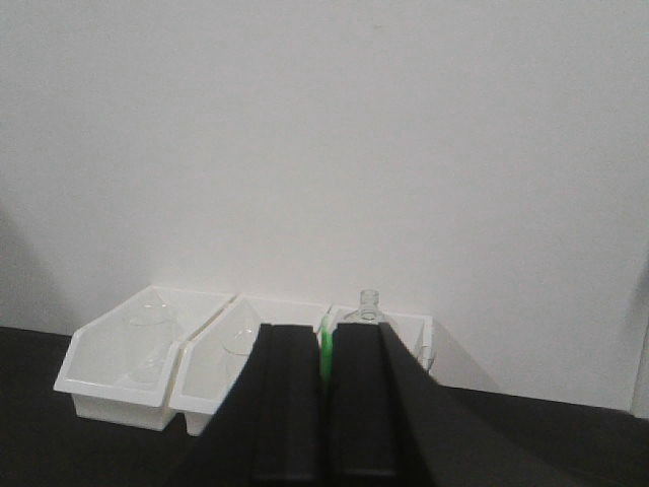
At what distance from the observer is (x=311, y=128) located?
2.405 feet

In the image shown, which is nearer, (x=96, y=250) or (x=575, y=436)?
(x=575, y=436)

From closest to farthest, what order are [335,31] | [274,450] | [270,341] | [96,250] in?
[274,450] → [270,341] → [335,31] → [96,250]

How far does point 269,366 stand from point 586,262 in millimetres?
704

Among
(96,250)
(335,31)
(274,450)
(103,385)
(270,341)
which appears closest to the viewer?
(274,450)

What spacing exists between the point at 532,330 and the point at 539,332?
0.033ft

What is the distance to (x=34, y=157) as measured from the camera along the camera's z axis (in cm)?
84.5

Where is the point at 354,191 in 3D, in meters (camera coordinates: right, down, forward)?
(0.045, -0.055, 0.742)

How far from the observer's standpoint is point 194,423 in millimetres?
639

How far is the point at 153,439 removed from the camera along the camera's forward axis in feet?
2.10

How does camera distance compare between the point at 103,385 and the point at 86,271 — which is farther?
the point at 86,271

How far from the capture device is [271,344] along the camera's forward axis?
105 millimetres

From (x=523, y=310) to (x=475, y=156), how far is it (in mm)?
236

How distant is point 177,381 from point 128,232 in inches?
12.47

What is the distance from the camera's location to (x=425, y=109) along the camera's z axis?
2.273 feet

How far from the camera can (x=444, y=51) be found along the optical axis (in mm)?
670

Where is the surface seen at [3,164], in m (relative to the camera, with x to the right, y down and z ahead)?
(-0.547, -0.109, 0.861)

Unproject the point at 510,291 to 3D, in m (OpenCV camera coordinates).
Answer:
(0.269, 0.091, 0.726)

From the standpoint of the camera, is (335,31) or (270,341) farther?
(335,31)

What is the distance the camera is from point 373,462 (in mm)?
75

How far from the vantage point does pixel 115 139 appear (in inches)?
31.70

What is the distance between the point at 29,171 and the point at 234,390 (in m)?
0.91

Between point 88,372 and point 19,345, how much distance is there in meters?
0.28
